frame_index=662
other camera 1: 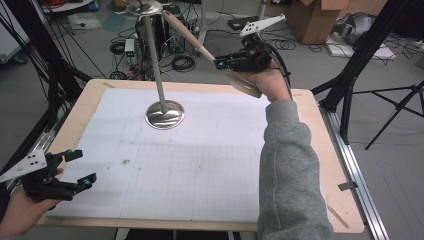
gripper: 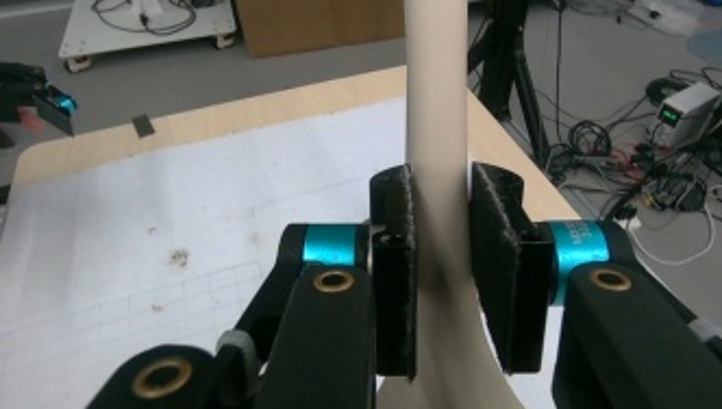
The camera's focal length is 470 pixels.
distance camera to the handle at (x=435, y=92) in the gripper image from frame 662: 97 mm
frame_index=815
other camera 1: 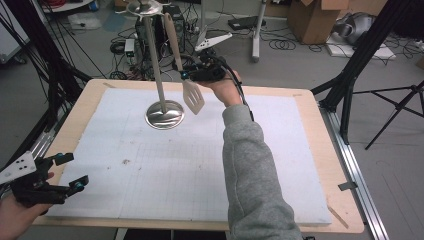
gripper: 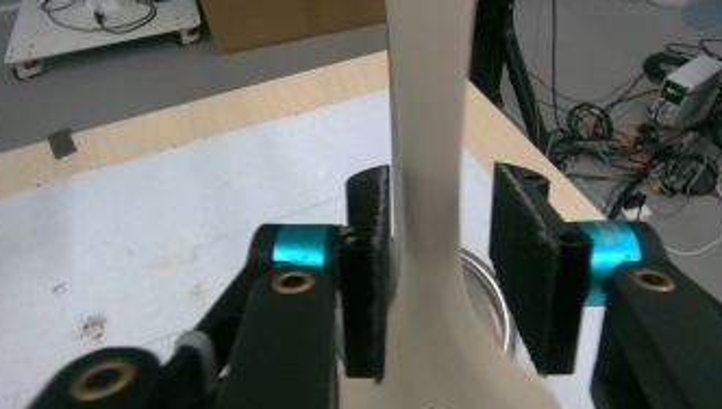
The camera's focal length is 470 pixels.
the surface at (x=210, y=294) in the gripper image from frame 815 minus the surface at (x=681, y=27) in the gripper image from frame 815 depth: -1453 mm
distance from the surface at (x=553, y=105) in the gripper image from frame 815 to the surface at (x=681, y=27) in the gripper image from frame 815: 832 mm
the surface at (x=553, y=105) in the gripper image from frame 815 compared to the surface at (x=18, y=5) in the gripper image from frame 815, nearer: the surface at (x=553, y=105) in the gripper image from frame 815
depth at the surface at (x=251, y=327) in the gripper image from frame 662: 70 mm
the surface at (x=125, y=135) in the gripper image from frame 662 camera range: 634 mm
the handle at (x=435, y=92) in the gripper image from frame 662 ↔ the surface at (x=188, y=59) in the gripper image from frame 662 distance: 2055 mm
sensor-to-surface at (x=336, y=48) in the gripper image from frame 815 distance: 1786 mm
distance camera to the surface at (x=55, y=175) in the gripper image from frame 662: 584 mm
